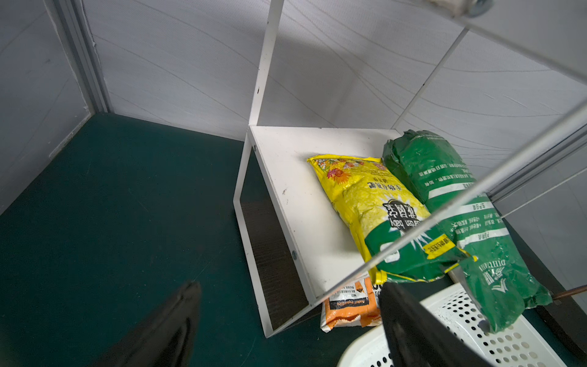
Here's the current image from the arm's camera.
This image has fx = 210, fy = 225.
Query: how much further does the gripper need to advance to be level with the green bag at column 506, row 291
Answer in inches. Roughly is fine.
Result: 3 in more.
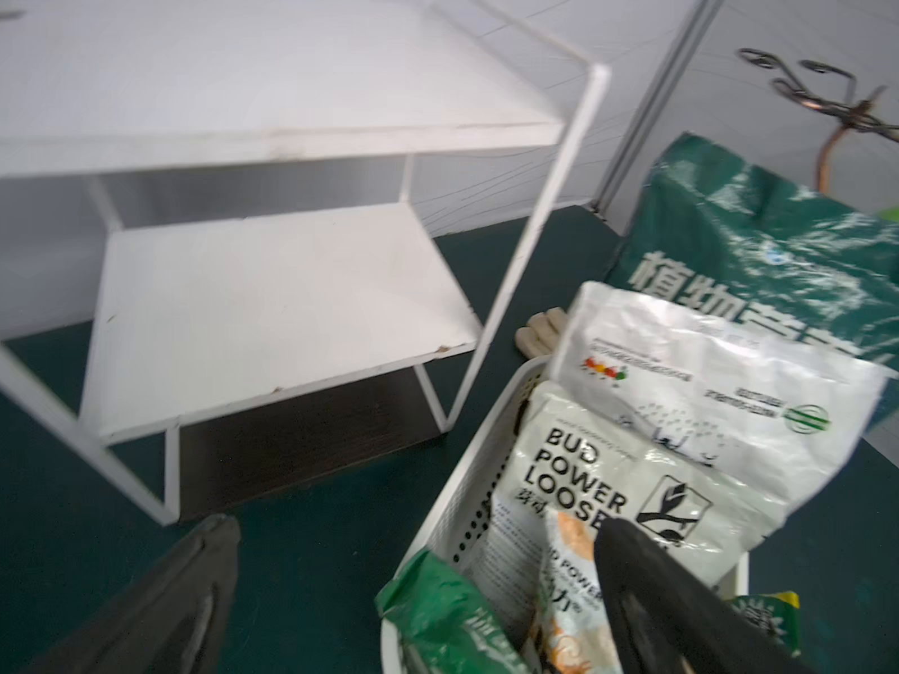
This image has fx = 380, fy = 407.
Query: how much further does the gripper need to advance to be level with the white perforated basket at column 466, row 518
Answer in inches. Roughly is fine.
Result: 8 in more.
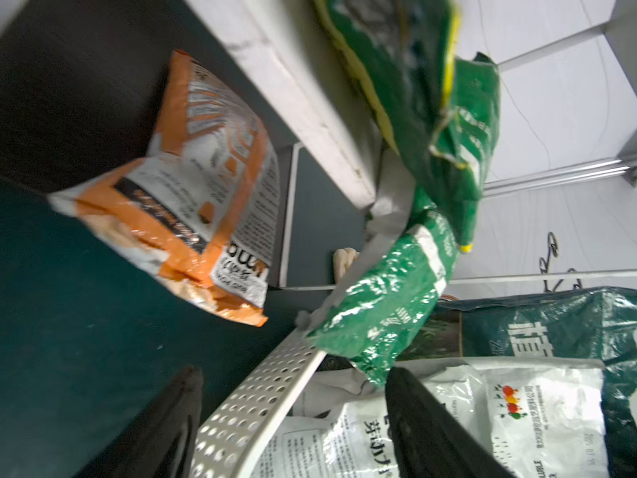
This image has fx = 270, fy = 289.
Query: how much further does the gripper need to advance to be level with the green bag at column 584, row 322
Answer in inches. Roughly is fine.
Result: 5 in more.
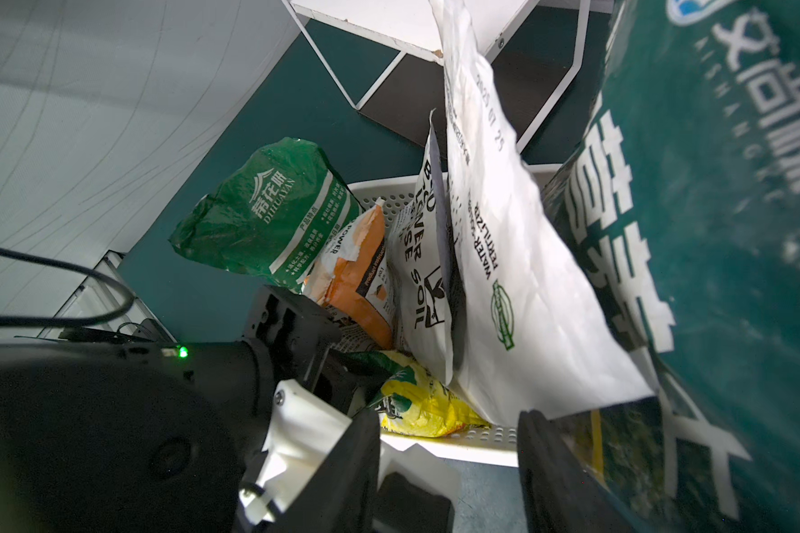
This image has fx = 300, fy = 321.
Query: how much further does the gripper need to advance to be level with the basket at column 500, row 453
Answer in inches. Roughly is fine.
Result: 4 in more.
